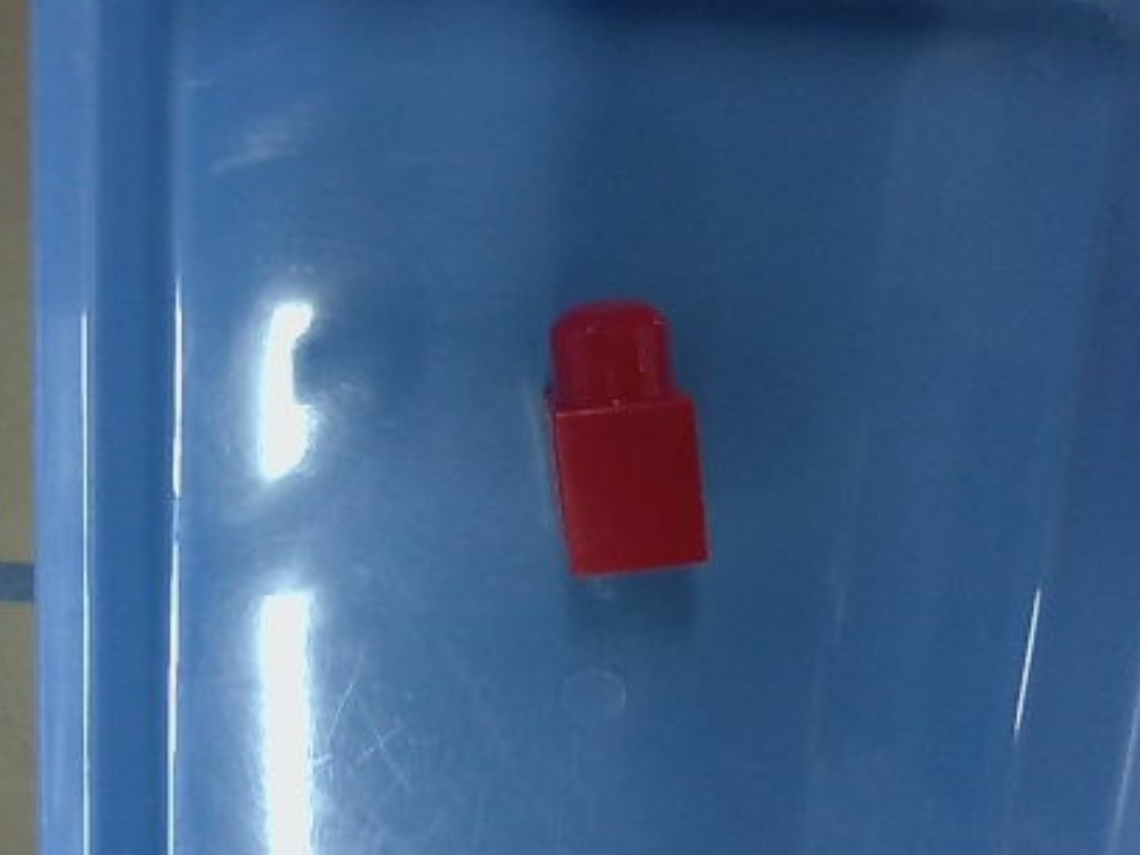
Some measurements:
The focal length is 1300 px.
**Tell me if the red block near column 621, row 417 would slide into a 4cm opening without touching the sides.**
Yes

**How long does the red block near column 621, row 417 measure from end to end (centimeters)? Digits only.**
5.9

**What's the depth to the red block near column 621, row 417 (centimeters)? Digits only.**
27.2

